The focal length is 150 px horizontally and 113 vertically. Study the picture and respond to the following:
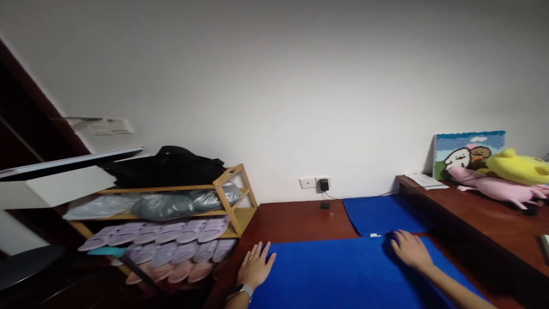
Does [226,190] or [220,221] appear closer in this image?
[226,190]

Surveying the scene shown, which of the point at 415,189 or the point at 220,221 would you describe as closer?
the point at 415,189

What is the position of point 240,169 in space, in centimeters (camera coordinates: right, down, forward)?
(-15.3, 9.9, 78.3)

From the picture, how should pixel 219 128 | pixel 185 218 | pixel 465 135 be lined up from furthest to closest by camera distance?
pixel 219 128, pixel 185 218, pixel 465 135

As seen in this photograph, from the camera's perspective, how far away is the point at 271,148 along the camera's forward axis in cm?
98.7

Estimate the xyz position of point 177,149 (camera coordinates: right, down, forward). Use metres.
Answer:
(-0.377, -0.023, 0.716)

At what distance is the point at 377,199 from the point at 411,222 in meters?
0.205

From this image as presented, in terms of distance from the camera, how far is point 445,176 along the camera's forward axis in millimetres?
565

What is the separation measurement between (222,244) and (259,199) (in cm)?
33.5

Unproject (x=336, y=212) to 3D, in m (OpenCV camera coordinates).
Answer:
(0.323, 0.399, 0.708)

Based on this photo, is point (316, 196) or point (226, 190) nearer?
point (226, 190)

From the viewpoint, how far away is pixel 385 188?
2.409ft

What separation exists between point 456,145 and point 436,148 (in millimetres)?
85

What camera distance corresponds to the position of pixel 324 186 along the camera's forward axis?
750 millimetres

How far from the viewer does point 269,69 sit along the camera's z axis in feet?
3.835

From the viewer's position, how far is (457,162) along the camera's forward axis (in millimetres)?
539

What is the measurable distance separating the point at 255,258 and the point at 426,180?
88.1 centimetres

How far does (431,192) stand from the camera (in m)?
0.517

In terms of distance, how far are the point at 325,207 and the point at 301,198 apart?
6.29 inches

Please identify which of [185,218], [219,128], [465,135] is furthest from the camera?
[219,128]

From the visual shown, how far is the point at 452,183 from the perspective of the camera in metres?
0.517

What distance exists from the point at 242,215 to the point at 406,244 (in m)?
0.738

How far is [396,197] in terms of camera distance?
689 millimetres
